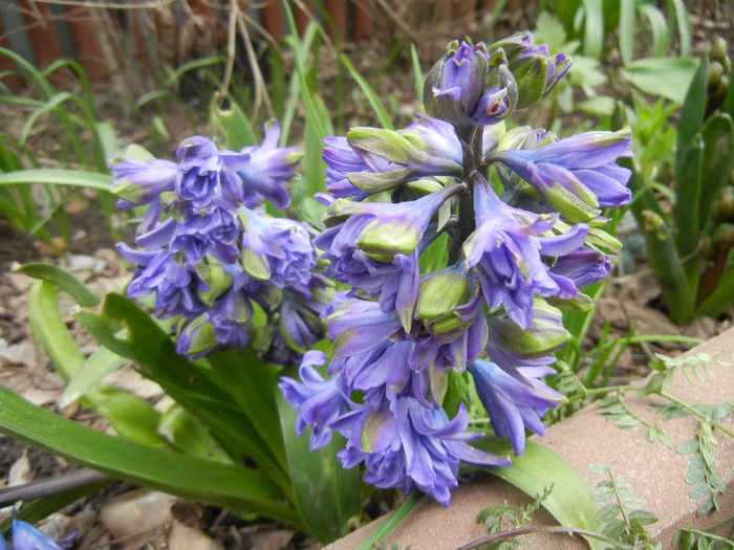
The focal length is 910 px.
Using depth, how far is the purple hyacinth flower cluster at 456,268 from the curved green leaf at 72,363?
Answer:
around 8.5 in
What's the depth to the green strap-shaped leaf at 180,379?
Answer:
around 16.3 in
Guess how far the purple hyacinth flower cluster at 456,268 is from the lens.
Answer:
around 11.4 in
